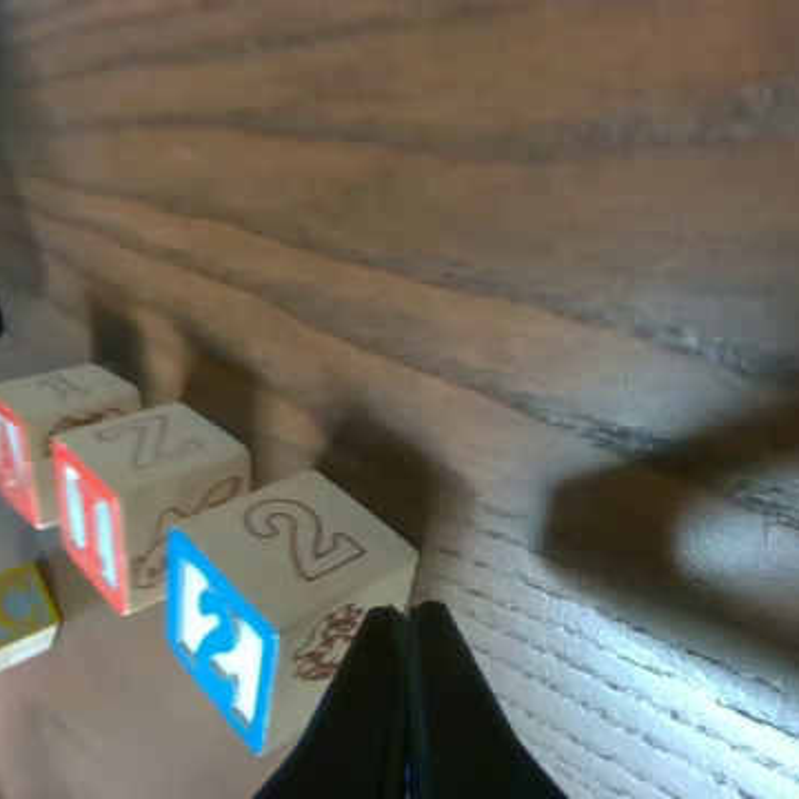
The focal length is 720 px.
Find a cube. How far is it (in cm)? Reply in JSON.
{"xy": [287, 558], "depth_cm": 11.4}
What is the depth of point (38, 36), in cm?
17.8
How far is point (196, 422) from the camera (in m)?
0.160
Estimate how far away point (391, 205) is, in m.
0.107
